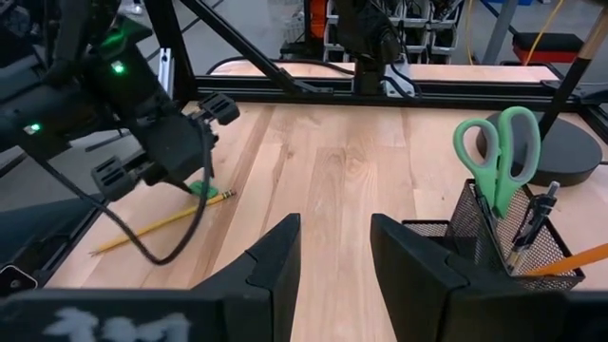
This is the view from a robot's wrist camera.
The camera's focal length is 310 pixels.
| left or right from the fingertips to the green-handled scissors | right |
| the yellow pencil near column 119, row 241 offset from gripper (L/R) (mm; positive means left) | 241 |
| the yellow pencil near column 119, row 241 z-depth (mm) | 376 |
| sensor-to-green-handled scissors distance (mm) | 278 |
